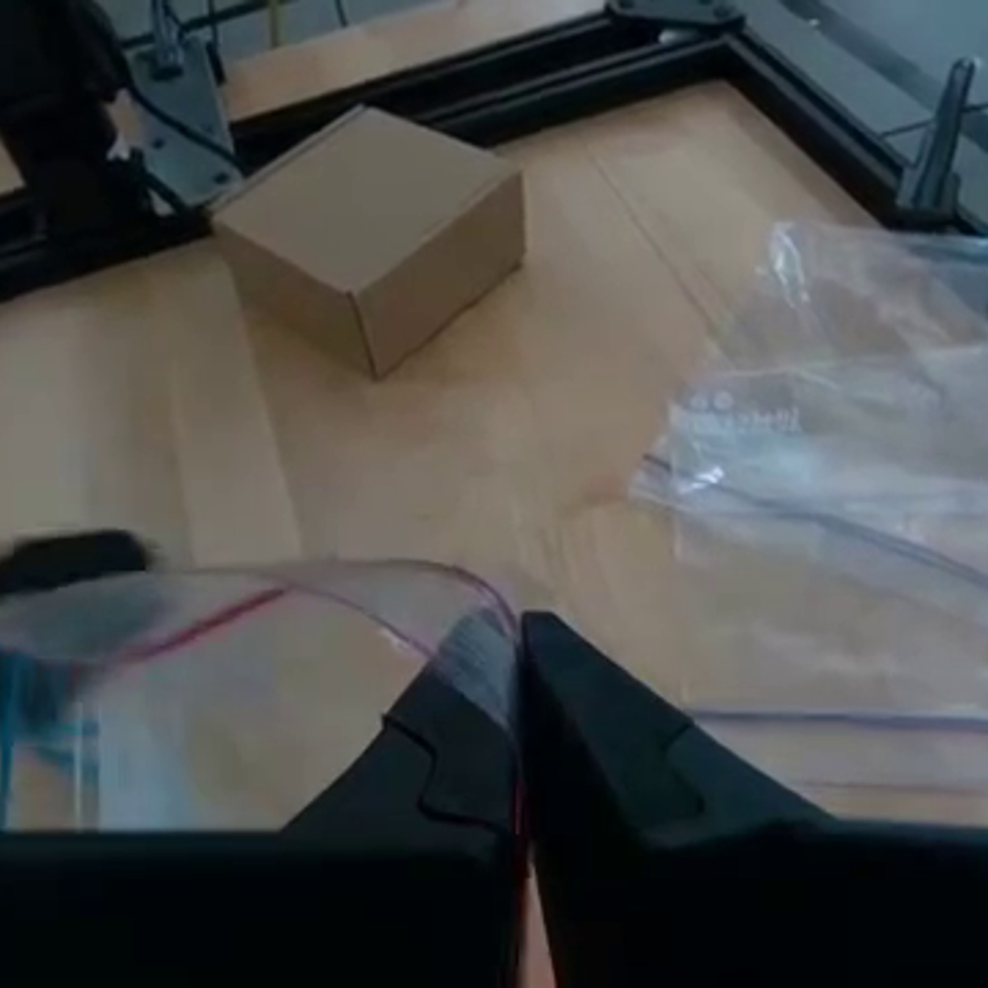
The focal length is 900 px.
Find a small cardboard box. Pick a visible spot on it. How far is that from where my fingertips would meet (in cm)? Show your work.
Where the fingertips would meet: at (503, 649), depth ≈ 10.9 cm
Small cardboard box: at (369, 234), depth ≈ 38.8 cm
Ahead = object depth - fingertip depth = 38.8 - 10.9 = 27.9 cm
Right of the fingertips ≈ -3.1 cm
Down from the fingertips ≈ -13.3 cm
Total distance = √(ahead² + right² + down²) = √(27.9² + (-3.1)² + (-13.3)²) = 31.1 cm
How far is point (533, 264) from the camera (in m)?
0.440
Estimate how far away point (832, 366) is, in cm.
36.5
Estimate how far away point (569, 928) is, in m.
0.075
